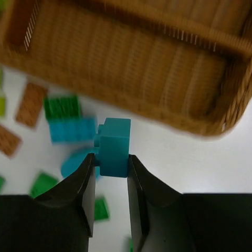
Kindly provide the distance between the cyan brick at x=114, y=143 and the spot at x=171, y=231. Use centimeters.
8.2 cm
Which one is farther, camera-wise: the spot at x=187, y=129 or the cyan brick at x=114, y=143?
the spot at x=187, y=129
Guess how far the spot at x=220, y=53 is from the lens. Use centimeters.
25.2 cm
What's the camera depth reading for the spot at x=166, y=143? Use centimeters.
28.8 cm
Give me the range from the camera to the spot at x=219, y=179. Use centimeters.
29.4 cm
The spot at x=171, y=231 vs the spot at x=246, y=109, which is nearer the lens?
the spot at x=171, y=231
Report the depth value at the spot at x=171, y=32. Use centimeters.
24.5 cm
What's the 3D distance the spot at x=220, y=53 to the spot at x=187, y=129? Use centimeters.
10.6 cm
